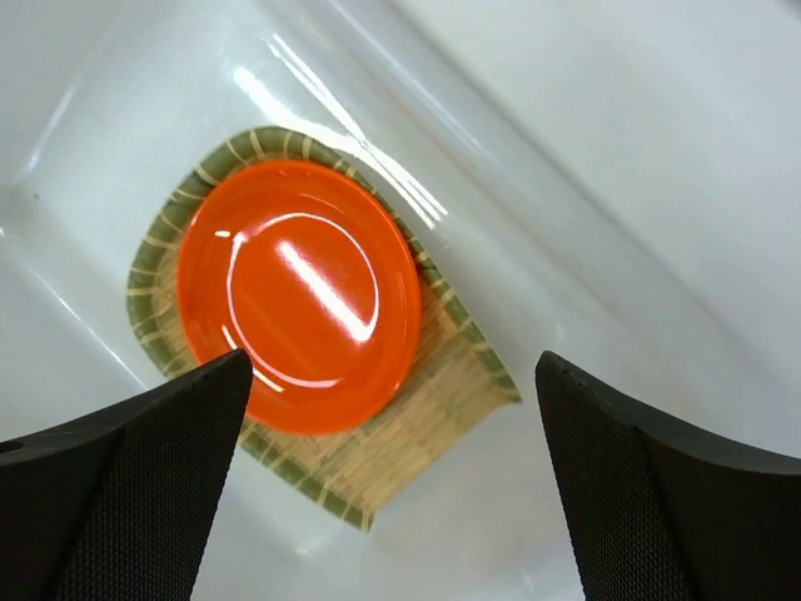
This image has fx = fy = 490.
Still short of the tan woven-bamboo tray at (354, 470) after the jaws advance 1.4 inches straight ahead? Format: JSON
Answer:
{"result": false}
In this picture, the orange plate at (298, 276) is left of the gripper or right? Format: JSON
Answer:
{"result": "left"}
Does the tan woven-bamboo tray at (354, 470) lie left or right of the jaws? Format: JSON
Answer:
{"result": "left"}
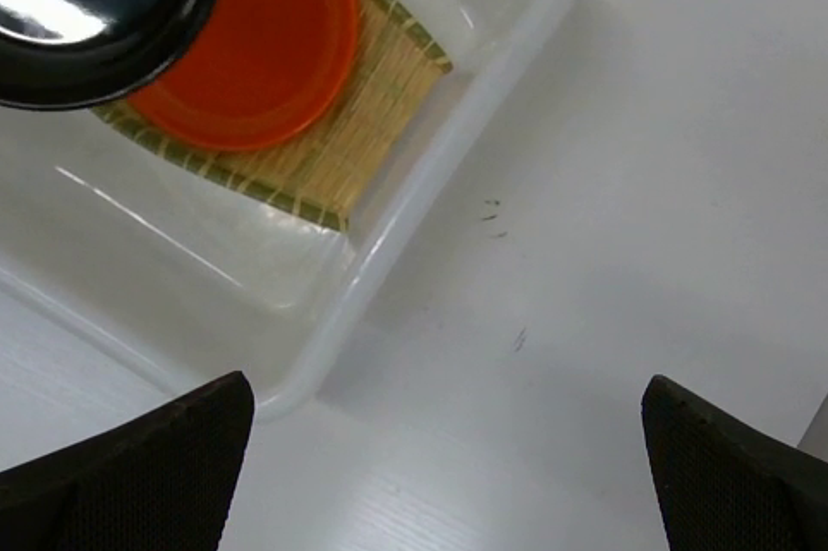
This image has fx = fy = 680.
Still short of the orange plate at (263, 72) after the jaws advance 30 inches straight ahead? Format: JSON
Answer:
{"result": false}
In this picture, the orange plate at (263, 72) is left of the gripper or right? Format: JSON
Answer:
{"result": "left"}
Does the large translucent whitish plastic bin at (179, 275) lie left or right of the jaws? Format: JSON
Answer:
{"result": "left"}
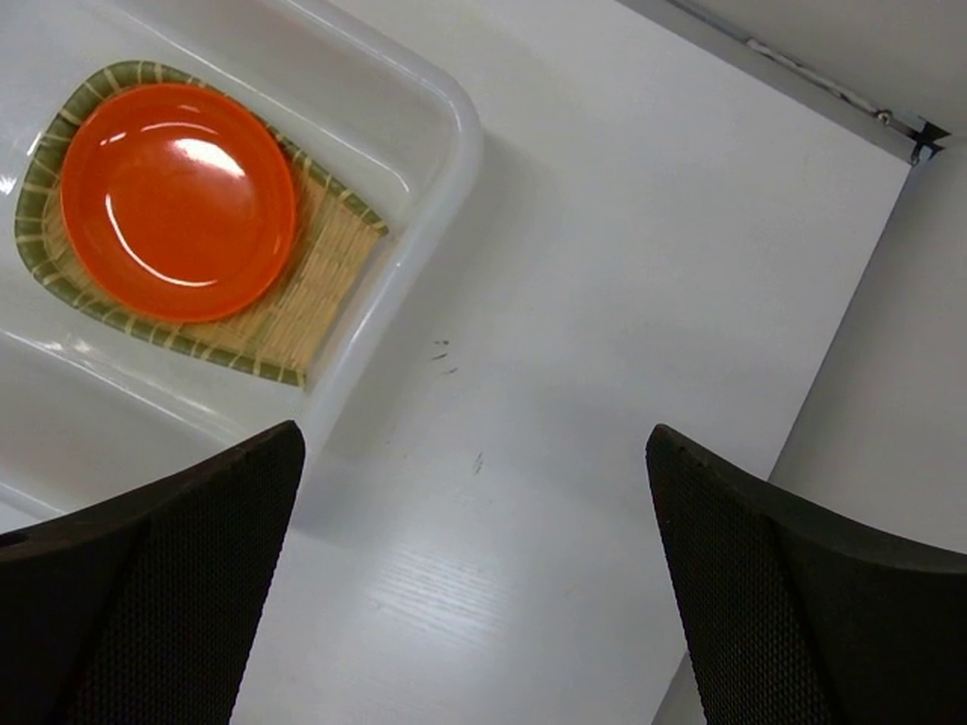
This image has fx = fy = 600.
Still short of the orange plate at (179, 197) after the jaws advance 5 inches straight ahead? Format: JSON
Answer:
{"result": true}
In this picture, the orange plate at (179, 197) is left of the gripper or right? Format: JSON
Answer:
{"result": "left"}
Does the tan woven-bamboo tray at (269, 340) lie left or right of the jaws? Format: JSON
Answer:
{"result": "left"}
